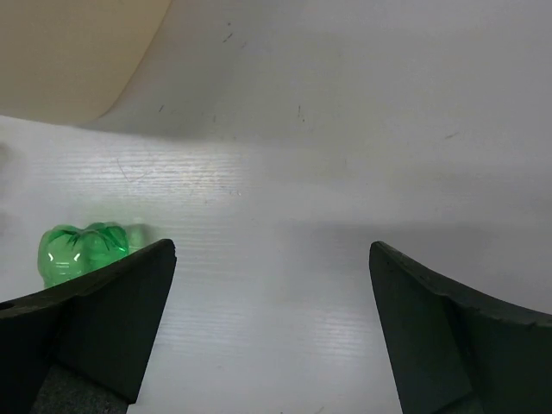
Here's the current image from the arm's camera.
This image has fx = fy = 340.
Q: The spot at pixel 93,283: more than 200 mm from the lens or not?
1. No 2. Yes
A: 1
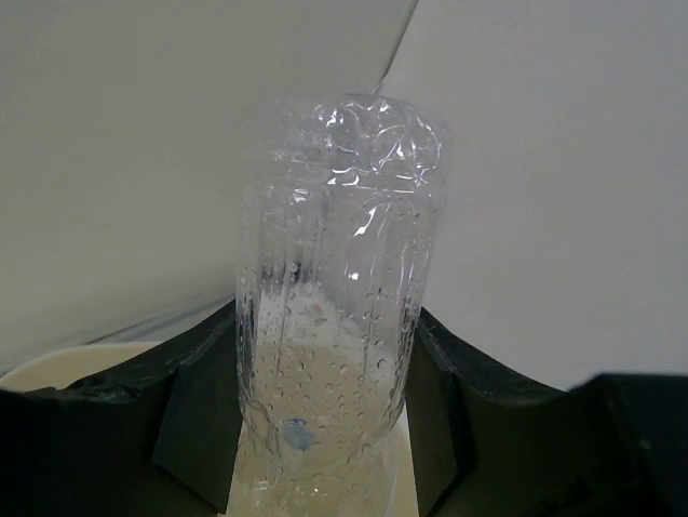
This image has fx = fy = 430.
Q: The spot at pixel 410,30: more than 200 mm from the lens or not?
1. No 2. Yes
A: 2
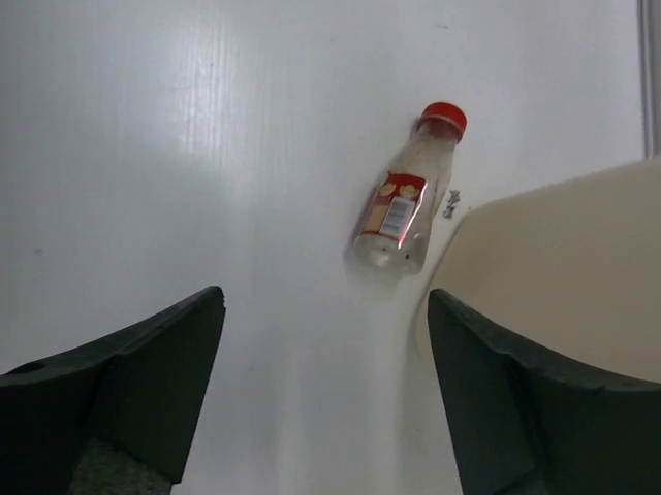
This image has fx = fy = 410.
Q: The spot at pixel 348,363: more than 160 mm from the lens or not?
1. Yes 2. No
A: 1
